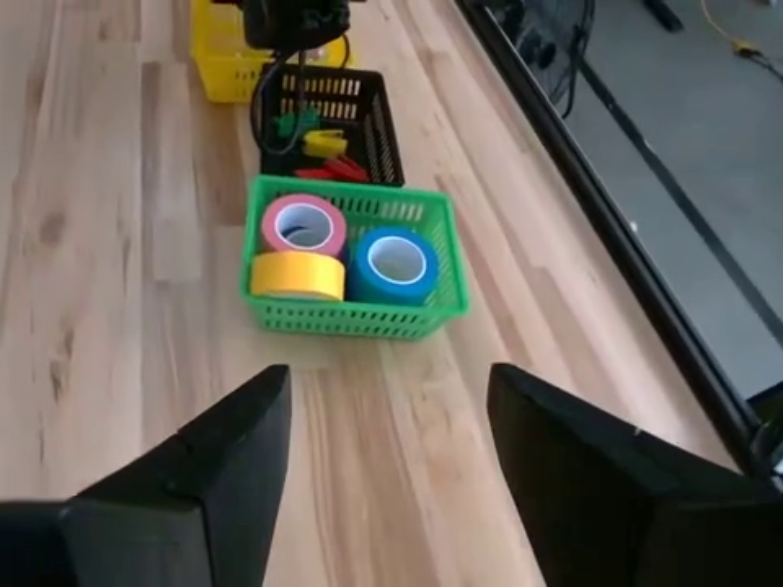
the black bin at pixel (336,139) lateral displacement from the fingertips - left by 2.0 cm
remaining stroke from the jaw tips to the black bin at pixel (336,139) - 40.6 cm
